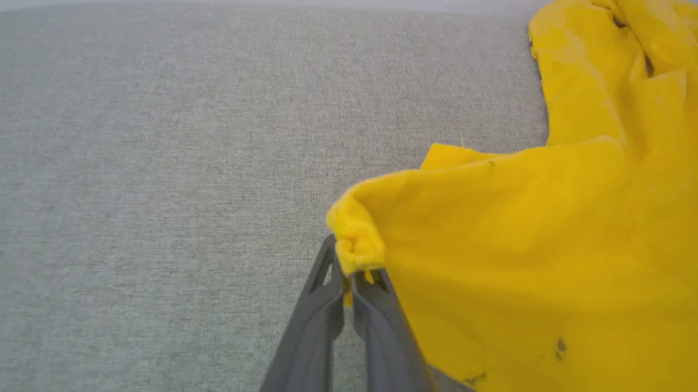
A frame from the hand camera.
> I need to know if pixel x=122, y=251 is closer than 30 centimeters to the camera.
Yes
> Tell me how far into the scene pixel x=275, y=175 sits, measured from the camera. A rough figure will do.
Around 16 centimeters
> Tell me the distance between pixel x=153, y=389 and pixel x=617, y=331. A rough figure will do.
Around 17 centimeters
